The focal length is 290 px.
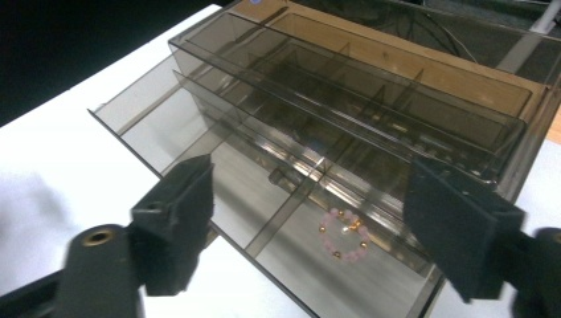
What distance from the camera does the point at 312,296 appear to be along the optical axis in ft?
0.652

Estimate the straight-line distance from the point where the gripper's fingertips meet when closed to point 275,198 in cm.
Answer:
13.7

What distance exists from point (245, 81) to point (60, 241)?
21.6 centimetres

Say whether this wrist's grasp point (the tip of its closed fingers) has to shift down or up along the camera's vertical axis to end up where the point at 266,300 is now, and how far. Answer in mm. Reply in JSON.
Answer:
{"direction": "down", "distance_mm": 92}

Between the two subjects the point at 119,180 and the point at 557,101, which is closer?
the point at 557,101

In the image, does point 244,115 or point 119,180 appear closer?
point 244,115

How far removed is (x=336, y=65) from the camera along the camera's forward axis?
23.3cm

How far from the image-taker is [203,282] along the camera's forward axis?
8.36 inches

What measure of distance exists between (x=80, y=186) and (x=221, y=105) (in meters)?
0.179

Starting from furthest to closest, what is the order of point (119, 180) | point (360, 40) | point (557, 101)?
point (119, 180) > point (360, 40) > point (557, 101)

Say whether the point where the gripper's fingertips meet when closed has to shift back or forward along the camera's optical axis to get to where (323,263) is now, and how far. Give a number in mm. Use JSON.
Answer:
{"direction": "forward", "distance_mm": 98}

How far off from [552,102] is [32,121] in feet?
1.576

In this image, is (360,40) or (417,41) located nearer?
(417,41)

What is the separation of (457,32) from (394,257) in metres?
0.164

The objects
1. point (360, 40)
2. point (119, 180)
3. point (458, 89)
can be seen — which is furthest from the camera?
point (119, 180)

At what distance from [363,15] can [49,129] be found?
14.24 inches

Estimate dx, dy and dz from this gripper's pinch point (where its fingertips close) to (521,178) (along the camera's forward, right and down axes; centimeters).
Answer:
(0.7, 9.3, 0.2)

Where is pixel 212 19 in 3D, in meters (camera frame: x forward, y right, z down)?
(0.232, -0.055, -0.113)

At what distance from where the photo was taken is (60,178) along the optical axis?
0.288 meters

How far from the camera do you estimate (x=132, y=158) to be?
0.292 m

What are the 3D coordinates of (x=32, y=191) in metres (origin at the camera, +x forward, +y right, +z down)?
(0.282, -0.245, 0.032)

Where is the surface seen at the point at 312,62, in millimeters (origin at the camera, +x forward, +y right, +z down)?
(241, 28, -80)

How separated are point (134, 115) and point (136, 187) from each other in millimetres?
86

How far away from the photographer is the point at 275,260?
0.708ft

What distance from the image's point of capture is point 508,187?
118 mm

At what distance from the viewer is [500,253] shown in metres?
0.065

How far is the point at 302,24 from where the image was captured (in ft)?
0.917
